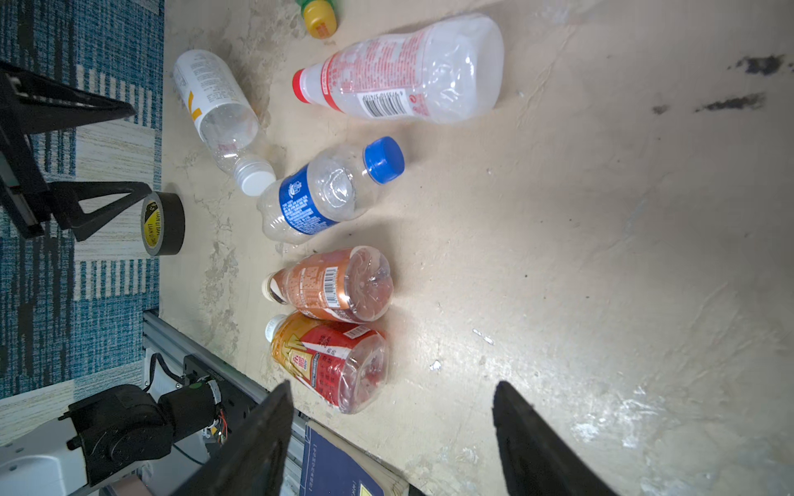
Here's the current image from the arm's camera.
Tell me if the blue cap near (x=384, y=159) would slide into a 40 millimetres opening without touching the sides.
Yep.
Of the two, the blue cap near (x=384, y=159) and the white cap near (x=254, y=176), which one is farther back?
white cap
